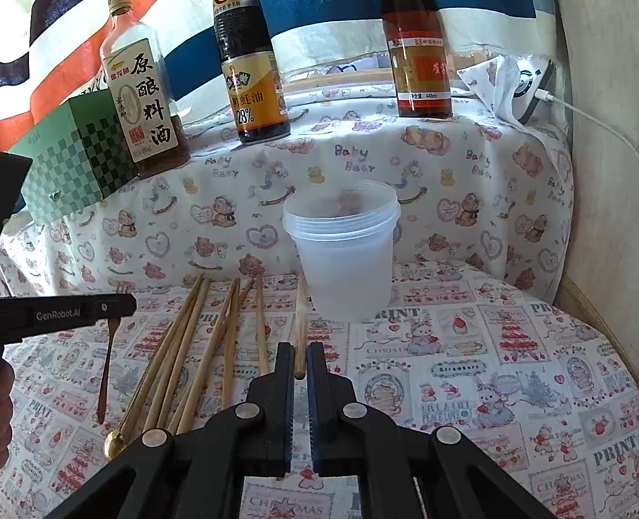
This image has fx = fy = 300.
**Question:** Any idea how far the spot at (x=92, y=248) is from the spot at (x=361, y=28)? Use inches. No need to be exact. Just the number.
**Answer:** 17

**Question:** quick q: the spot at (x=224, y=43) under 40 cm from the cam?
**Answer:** yes

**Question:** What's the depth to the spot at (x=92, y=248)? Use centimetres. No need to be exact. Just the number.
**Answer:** 33

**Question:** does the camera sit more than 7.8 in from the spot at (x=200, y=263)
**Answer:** yes

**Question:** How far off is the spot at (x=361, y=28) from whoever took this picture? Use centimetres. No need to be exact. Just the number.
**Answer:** 24

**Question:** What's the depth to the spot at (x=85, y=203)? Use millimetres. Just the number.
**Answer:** 283

